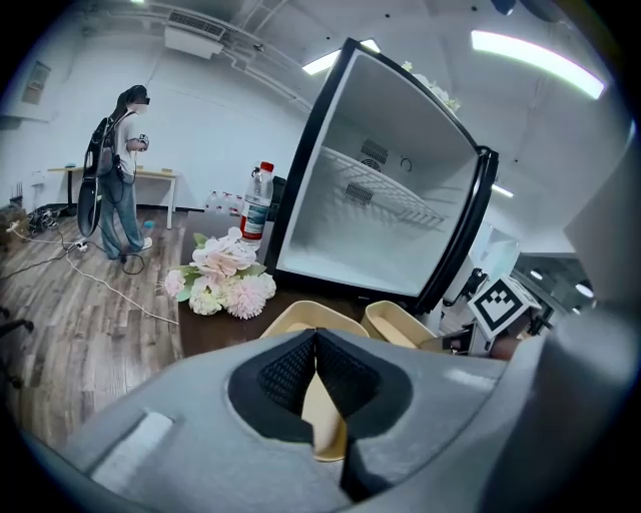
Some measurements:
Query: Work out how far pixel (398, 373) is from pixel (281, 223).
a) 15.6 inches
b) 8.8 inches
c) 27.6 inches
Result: b
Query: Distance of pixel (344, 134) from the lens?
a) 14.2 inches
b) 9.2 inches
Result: a
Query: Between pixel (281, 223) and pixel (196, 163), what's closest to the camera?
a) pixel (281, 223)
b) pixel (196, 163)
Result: a
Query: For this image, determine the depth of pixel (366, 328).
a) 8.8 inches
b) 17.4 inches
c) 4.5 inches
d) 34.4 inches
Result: a
